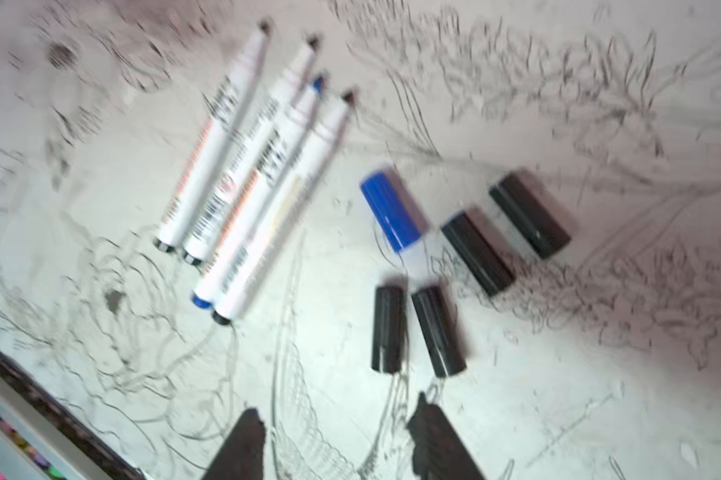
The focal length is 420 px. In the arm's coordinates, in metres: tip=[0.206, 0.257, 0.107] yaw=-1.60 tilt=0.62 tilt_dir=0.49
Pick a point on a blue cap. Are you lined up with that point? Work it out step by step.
Blue cap: at (384, 202)
Where the gripper would land if lowered straight down: (410, 323)
Gap right in the image ≈ -0.010 m
Gap up in the image ≈ 0.052 m
Image right, in the arm's axes = (cos(yaw), sin(yaw)) = (cos(-1.60), sin(-1.60)) = (-0.029, -1.000)
Image up, in the arm's axes = (-sin(yaw), cos(yaw)) = (1.000, -0.029)
Move = gap right · image right + gap up · image up = -0.010 · (-0.029, -1.000) + 0.052 · (1.000, -0.029) = (0.052, 0.008) m
Goal = tip + move = (0.206, 0.257) + (0.052, 0.008) = (0.258, 0.265) m
Distance to move = √(0.052² + 0.008²) = 0.053 m
Lined up (within 0.02 m)? 0.053 ≥ 0.02, so no
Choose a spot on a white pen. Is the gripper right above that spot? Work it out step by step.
White pen: at (234, 94)
Where the gripper would land if lowered straight down: (410, 323)
Gap right in the image ≈ -0.088 m
Gap up in the image ≈ 0.104 m
Image right, in the arm's axes = (cos(yaw), sin(yaw)) = (cos(-1.60), sin(-1.60)) = (-0.029, -1.000)
Image up, in the arm's axes = (-sin(yaw), cos(yaw)) = (1.000, -0.029)
Move = gap right · image right + gap up · image up = -0.088 · (-0.029, -1.000) + 0.104 · (1.000, -0.029) = (0.107, 0.085) m
Goal = tip + move = (0.206, 0.257) + (0.107, 0.085) = (0.313, 0.342) m
Distance to move = √(0.107² + 0.085²) = 0.137 m
Lined up (within 0.02 m)? 0.137 ≥ 0.02, so no
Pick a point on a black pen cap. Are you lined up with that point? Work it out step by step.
Black pen cap: at (510, 193)
Where the gripper would land if lowered straight down: (410, 323)
Gap right in the image ≈ 0.042 m
Gap up in the image ≈ 0.054 m
Image right, in the arm's axes = (cos(yaw), sin(yaw)) = (cos(-1.60), sin(-1.60)) = (-0.029, -1.000)
Image up, in the arm's axes = (-sin(yaw), cos(yaw)) = (1.000, -0.029)
Move = gap right · image right + gap up · image up = 0.042 · (-0.029, -1.000) + 0.054 · (1.000, -0.029) = (0.053, -0.044) m
Goal = tip + move = (0.206, 0.257) + (0.053, -0.044) = (0.259, 0.213) m
Distance to move = √(0.053² + (-0.044)²) = 0.069 m
Lined up (within 0.02 m)? 0.069 ≥ 0.02, so no
